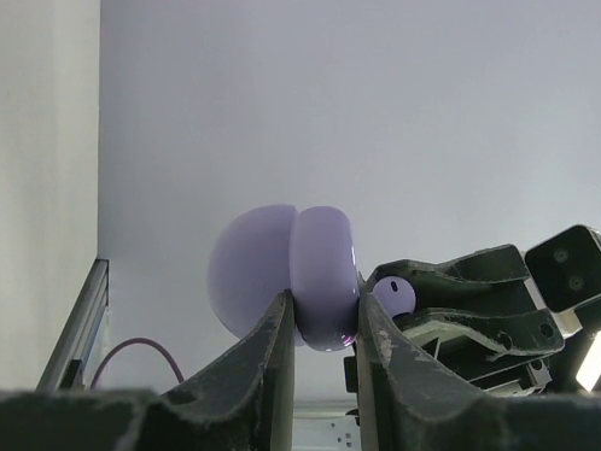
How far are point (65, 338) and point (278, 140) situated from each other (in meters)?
0.377

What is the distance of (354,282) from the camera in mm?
137

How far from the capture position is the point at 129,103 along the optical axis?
2.105ft

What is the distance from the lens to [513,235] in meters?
0.851

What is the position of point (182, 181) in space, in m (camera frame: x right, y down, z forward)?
(-0.170, -0.064, 0.700)

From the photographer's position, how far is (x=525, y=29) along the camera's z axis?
2.272 ft

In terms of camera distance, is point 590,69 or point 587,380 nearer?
point 590,69

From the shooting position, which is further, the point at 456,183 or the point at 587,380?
the point at 587,380

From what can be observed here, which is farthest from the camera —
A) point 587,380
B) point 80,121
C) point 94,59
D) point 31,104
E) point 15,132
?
point 587,380

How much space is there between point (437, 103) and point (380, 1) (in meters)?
0.172

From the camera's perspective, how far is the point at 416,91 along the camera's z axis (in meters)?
0.703

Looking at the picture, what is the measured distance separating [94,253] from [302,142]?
0.324 metres

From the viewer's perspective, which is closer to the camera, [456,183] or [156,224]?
[156,224]

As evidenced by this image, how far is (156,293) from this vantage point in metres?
0.768

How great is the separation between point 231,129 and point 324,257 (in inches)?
22.58

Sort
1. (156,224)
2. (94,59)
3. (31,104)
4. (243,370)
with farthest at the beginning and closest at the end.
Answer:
(156,224)
(94,59)
(31,104)
(243,370)

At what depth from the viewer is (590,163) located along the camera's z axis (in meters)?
0.816

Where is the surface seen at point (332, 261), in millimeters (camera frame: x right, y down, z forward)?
(9, 10, 134)

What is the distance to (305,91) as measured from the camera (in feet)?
2.216

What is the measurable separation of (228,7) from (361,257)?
1.426 feet

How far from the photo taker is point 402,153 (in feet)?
2.438

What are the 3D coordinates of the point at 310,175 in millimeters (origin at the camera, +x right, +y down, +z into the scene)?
(17, -77, 731)

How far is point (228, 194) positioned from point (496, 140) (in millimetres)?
445
